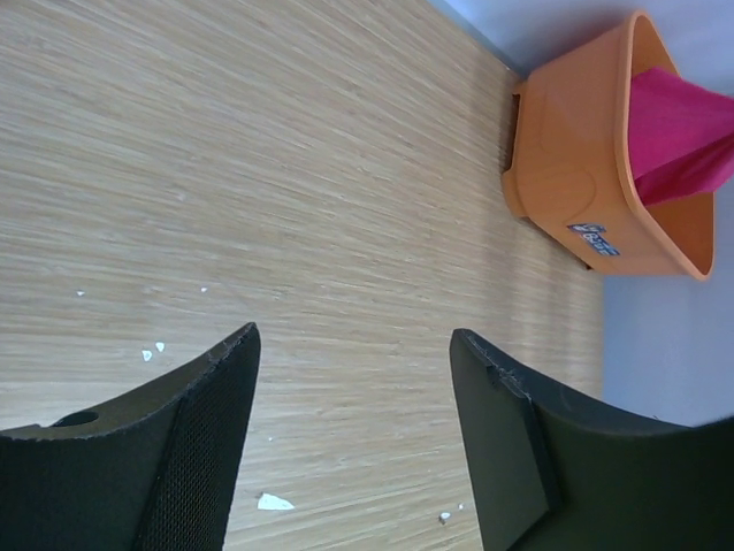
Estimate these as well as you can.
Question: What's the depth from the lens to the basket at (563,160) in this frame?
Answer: 54.8 centimetres

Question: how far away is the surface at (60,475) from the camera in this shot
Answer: 5.0 centimetres

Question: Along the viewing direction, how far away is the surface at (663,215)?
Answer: 78.2 centimetres

